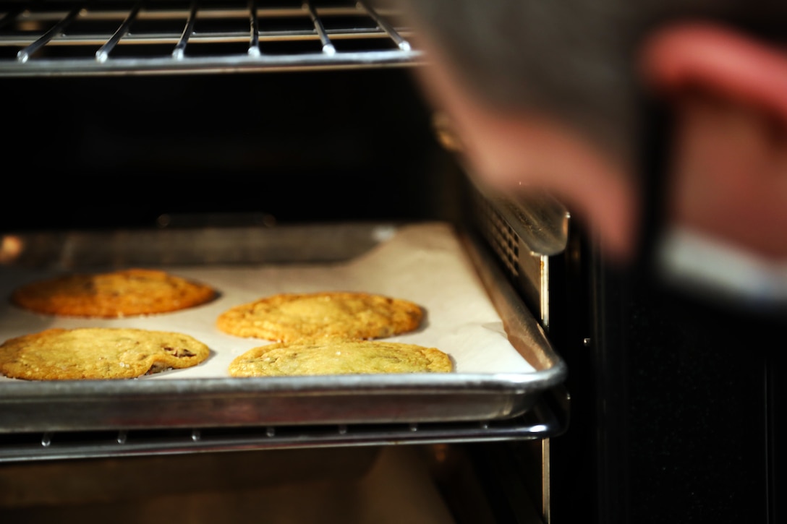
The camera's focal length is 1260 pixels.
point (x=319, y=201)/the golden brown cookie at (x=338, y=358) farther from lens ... Point (x=319, y=201)
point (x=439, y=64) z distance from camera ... 0.304 m
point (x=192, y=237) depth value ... 0.733 m
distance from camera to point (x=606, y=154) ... 0.303 m
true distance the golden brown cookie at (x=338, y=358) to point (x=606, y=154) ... 0.274 m
